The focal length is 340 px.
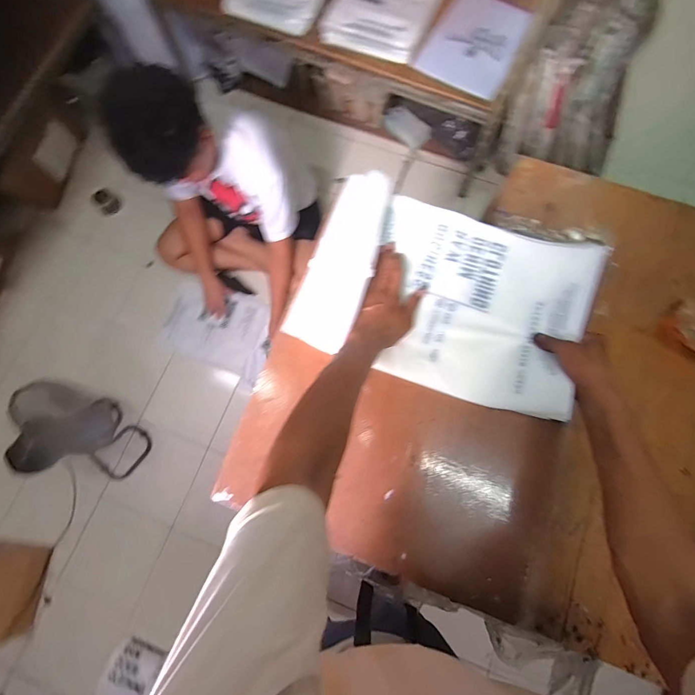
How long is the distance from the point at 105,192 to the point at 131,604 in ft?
5.136

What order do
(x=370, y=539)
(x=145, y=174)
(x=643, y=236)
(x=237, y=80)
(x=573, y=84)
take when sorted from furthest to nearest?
(x=237, y=80), (x=573, y=84), (x=145, y=174), (x=643, y=236), (x=370, y=539)

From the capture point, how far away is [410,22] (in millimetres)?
1107

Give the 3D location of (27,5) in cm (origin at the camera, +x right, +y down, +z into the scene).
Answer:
(-109.1, -116.6, 118.9)

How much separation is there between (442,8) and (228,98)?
36.21 inches

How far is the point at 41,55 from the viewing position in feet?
4.215

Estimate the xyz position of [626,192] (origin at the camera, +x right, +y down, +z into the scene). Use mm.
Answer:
(491, -272, 596)

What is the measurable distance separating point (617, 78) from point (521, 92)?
0.268 m

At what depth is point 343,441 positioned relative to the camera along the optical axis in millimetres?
407

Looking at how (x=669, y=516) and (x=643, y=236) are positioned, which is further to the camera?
(x=643, y=236)

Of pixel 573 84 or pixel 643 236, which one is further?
pixel 573 84

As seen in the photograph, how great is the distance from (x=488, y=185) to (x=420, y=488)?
125.1 cm

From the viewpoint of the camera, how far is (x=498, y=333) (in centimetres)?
54.3

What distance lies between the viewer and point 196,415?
1.309 m

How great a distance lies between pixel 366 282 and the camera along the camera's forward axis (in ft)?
1.717

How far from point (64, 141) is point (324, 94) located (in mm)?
1083

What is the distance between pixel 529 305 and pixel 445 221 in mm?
196

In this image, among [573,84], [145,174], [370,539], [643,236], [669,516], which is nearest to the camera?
[669,516]

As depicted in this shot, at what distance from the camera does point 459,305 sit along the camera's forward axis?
554mm

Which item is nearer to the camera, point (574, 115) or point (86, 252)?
point (574, 115)

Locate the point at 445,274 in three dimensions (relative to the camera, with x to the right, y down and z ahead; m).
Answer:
(0.162, -0.120, 0.566)

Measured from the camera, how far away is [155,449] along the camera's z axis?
1.272 m

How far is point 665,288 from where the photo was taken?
1.882 ft
